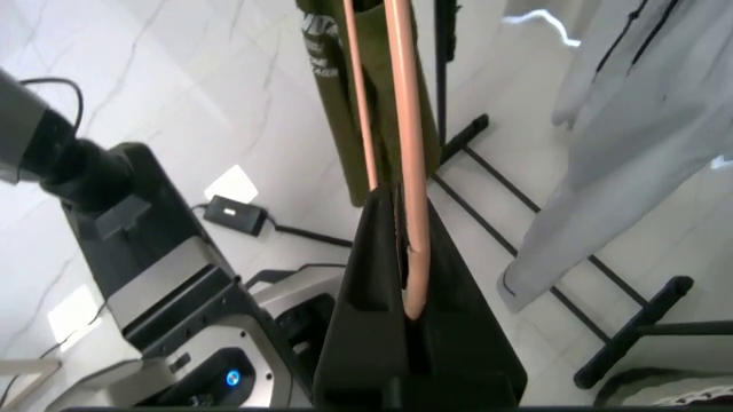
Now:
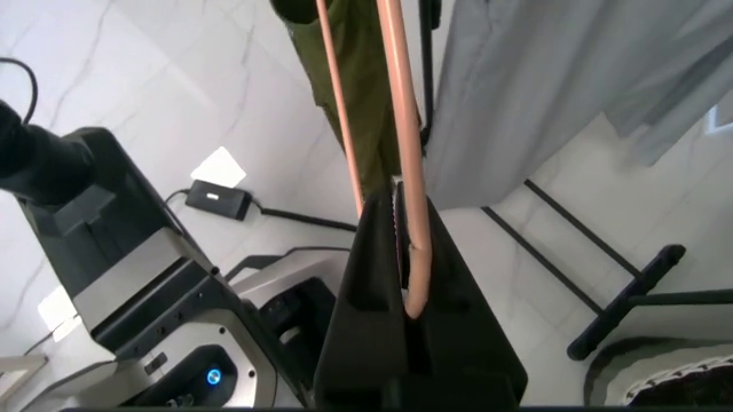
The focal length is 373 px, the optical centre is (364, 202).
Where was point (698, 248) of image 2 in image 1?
[705, 280]
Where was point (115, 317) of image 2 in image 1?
[144, 317]
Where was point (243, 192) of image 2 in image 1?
[259, 209]
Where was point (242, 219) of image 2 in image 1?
[257, 234]
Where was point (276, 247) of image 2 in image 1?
[289, 263]
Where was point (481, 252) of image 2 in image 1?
[489, 276]
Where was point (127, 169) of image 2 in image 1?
[162, 182]
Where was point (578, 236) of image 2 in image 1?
[586, 264]
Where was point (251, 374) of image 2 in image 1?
[268, 377]
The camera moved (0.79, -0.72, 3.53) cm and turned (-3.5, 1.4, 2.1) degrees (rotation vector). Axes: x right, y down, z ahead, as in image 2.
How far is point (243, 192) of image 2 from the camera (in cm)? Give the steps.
In image 1: (259, 209)
Lens distortion: small
Without the rotation = (259, 209) rotated by (3.5, -1.4, -2.1) degrees = (249, 190)
Parallax in x = 249 − 243 = 6 px, too small to triangulate
Estimated depth ≈ 118.7 cm
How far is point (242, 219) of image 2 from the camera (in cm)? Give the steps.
In image 1: (257, 234)
Lens distortion: small
Without the rotation = (257, 234) rotated by (3.5, -1.4, -2.1) degrees = (248, 215)
Parallax in x = 248 − 242 = 6 px, too small to triangulate
Estimated depth ≈ 119.4 cm
